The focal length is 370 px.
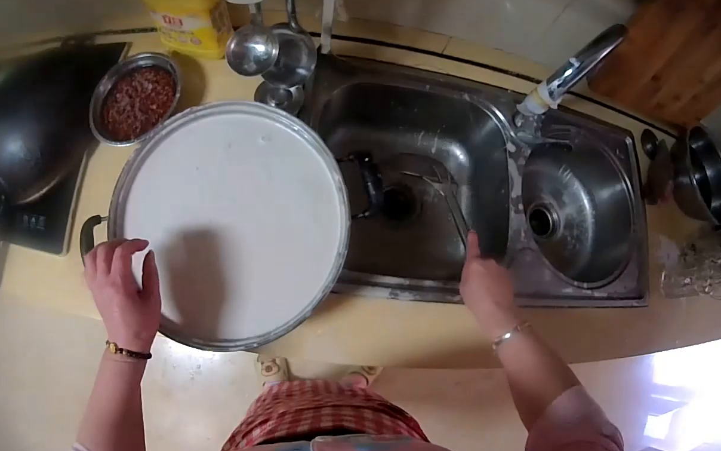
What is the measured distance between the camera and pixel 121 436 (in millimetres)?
271

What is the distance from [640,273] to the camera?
0.65 metres

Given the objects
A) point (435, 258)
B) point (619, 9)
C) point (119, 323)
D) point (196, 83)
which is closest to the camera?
point (119, 323)

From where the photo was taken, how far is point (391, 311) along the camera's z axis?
0.55 m

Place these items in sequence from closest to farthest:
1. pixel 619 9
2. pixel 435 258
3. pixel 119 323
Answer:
pixel 119 323
pixel 619 9
pixel 435 258

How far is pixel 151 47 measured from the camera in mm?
584

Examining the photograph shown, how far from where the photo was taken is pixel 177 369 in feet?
3.98

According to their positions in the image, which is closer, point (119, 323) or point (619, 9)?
point (119, 323)

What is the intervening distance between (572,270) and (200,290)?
79.3cm

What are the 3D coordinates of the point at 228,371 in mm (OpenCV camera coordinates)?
(-478, 531, 1209)

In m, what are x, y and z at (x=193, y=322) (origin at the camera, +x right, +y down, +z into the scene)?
(-0.219, 0.128, 0.437)

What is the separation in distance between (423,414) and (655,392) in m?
2.39

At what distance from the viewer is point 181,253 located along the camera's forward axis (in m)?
0.46

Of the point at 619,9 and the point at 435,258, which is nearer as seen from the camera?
the point at 619,9

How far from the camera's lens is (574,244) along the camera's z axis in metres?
0.82

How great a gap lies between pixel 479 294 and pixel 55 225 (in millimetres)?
712

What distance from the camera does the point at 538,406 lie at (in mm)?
351

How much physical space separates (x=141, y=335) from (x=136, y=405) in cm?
8.3

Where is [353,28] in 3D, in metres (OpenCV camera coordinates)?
(-0.013, -0.357, 0.601)

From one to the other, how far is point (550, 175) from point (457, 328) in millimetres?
509

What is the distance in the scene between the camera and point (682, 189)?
2.062 feet

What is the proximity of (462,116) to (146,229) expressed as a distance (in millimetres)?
626

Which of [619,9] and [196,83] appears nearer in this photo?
[619,9]
